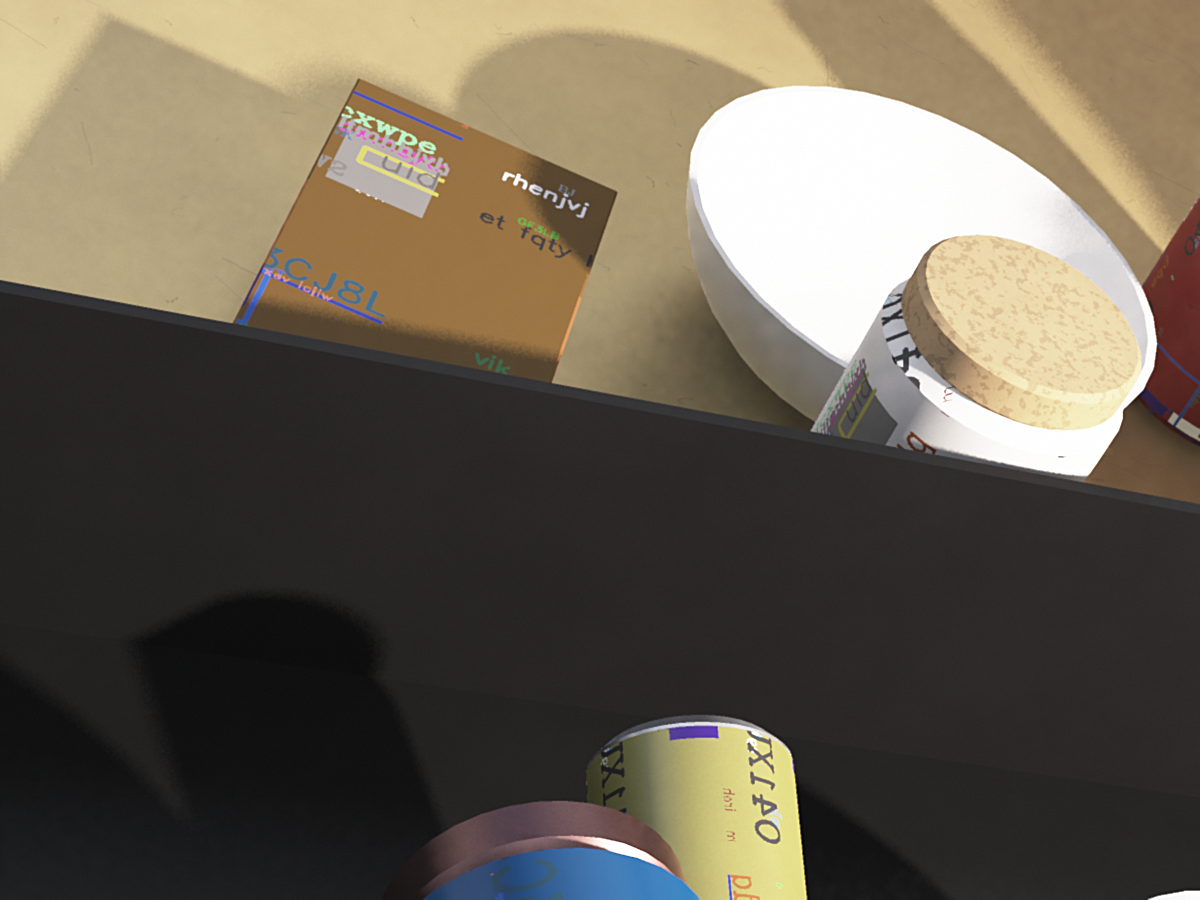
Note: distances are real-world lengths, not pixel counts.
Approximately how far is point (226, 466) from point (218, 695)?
0.248ft

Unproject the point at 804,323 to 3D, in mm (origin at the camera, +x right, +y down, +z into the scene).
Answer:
(74, -46, 1037)

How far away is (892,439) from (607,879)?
25.6 centimetres

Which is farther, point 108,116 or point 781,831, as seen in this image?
point 108,116

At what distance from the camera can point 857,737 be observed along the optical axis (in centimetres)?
88.2

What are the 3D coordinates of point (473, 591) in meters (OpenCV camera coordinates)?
(-0.036, 0.040, 0.812)

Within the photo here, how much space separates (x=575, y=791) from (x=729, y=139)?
29.4cm

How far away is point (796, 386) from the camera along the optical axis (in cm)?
95.5

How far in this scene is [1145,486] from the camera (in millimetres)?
1049

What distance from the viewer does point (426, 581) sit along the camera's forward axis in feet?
2.647

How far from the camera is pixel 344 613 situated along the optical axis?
0.811 metres

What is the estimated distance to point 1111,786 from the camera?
0.916 m

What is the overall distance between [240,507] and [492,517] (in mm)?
69

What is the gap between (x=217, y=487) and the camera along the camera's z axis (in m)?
0.770

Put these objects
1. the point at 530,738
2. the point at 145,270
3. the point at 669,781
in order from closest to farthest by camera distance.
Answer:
the point at 669,781 < the point at 530,738 < the point at 145,270

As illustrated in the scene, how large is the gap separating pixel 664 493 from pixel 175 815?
0.159 meters

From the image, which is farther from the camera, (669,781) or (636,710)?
(636,710)

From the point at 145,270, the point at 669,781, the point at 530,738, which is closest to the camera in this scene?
the point at 669,781

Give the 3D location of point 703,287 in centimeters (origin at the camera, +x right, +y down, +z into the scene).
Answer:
(3.5, -5.5, 98.4)

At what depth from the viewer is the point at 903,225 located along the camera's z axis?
107.6 cm

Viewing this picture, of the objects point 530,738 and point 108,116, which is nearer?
point 530,738

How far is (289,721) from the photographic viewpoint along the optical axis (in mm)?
807

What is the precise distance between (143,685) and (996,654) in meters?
0.254
